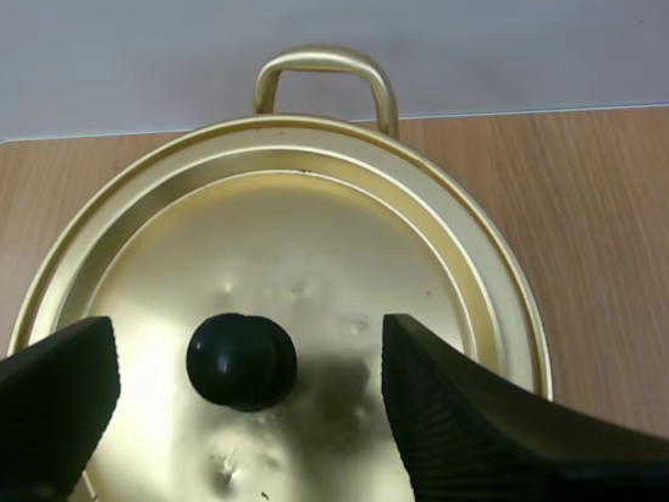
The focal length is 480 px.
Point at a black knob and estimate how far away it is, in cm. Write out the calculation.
Pixel: (241, 359)
Edge pixels: (234, 408), (248, 315)
Size in pixels = √((248 − 234)² + (408 − 315)²) = 94 px
Real size ≈ 2.4 cm
Distance from the camera = focal length × real size ÷ size in pixels = 480 × 2.4 ÷ 94 = 12.3 cm
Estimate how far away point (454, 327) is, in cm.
14.3
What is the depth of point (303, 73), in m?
0.221
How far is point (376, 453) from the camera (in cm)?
13.3
